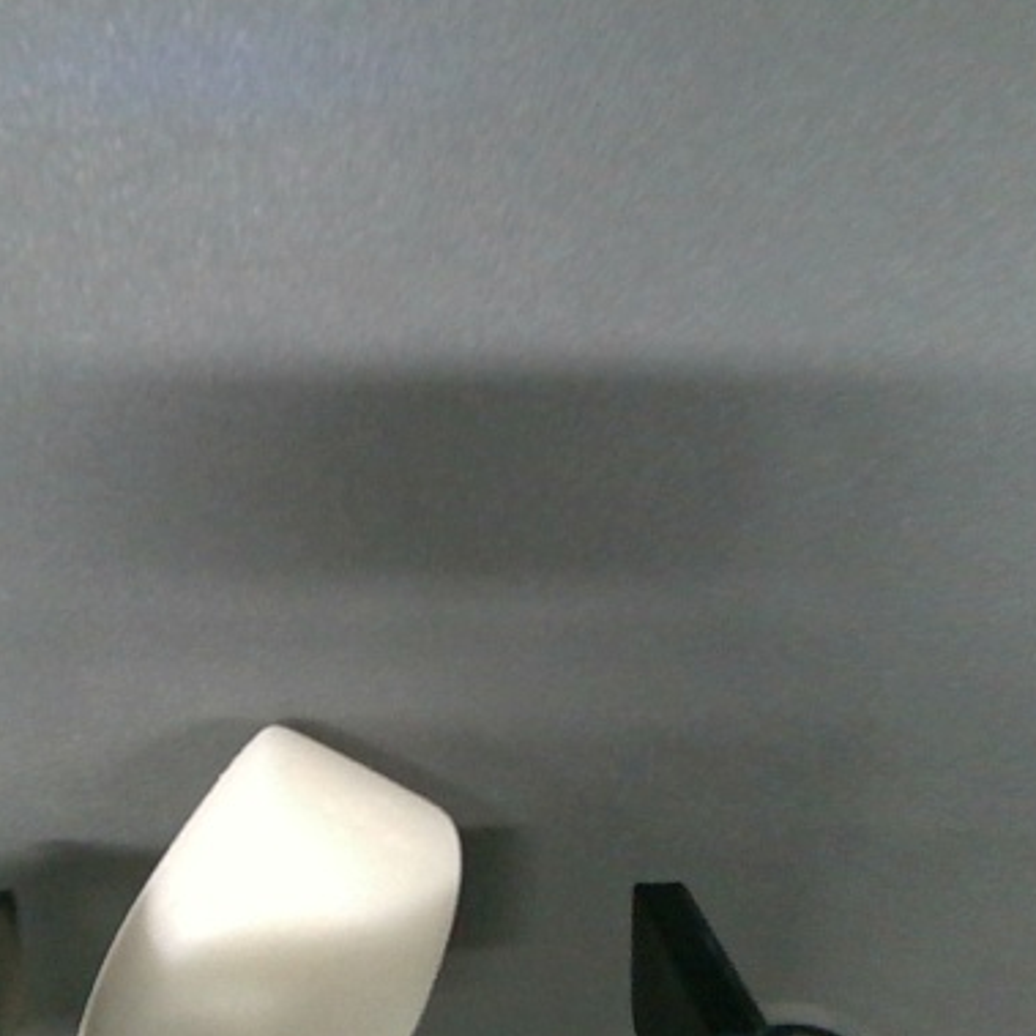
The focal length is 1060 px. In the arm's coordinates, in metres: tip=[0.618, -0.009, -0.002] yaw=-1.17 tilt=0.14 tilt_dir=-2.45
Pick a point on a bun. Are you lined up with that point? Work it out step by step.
Bun: at (271, 969)
Spot straight below the gripper: (330, 956)
Gap right in the image ≈ -0.006 m
Gap up in the image ≈ 0.013 m
Image right, in the arm's axes = (cos(yaw), sin(yaw)) = (cos(-1.17), sin(-1.17)) = (0.390, -0.921)
Image up, in the arm's axes = (-sin(yaw), cos(yaw)) = (0.921, 0.390)
Move = gap right × image right + gap up × image up = -0.006 × (0.390, -0.921) + 0.013 × (0.921, 0.390) = (0.010, 0.011) m
New position = tip + move = (0.618, -0.009) + (0.010, 0.011) = (0.628, 0.002) m
Length of the move = √(0.010² + 0.011²) = 0.015 m
Lined up (within 0.02 m)? 0.015 < 0.02, so yes
